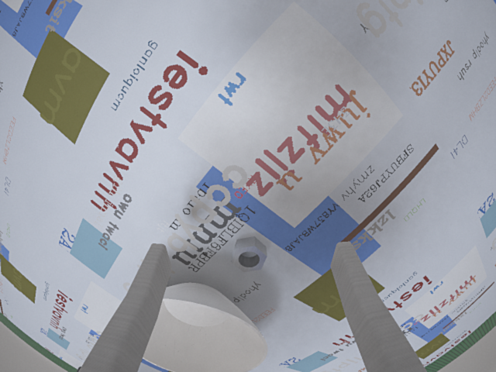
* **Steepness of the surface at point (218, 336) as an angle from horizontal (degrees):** 52°
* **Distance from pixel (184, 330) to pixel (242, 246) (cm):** 9 cm
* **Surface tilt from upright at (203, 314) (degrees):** 90°
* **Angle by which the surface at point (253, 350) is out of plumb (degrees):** 31°
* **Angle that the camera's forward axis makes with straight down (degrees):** 23°
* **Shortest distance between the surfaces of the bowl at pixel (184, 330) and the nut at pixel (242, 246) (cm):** 2 cm
